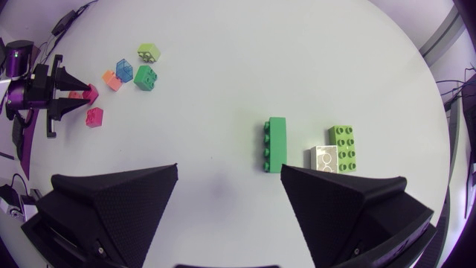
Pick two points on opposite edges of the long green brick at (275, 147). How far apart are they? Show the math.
True size ≈ 6.2 cm
Edge pixels: (275, 117), (275, 173)
Size in pixels = 173 − 117 = 56 px
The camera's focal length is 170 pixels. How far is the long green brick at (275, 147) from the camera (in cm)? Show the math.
Depth = focal length × true size ÷ size in pixels = 170 × 6.2 ÷ 56 = 18.8 cm
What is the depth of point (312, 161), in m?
0.19
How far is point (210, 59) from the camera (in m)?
0.26
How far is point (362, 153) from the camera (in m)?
0.19
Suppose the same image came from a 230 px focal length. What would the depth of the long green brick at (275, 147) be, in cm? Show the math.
Depth = focal length × true size ÷ size in pixels = 230 × 6.2 ÷ 56 = 25.5 cm
